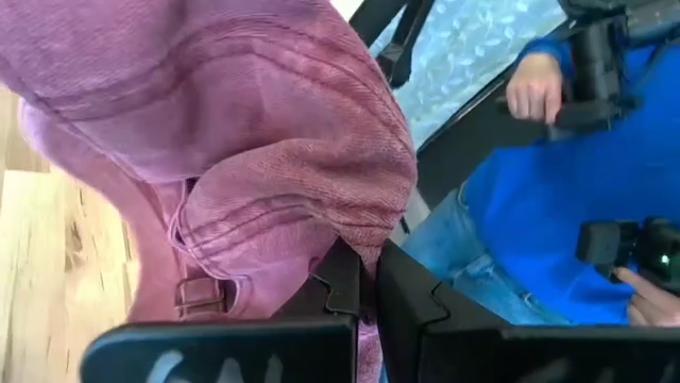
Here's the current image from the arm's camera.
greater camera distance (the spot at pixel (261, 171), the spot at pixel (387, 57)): The spot at pixel (387, 57)
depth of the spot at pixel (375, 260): 9.0 centimetres
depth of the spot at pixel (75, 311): 29.8 centimetres
